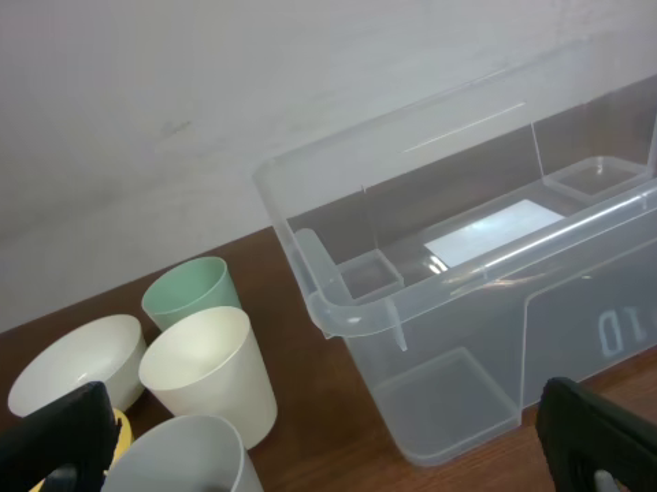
What's the distance from my viewpoint to the spot at pixel (575, 123)? Use mm.

about 469 mm

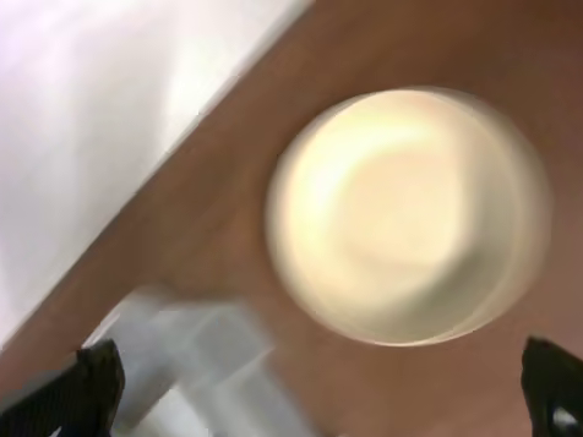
What's the distance from my viewpoint to the spot at pixel (355, 170)? Use mm.

about 364 mm

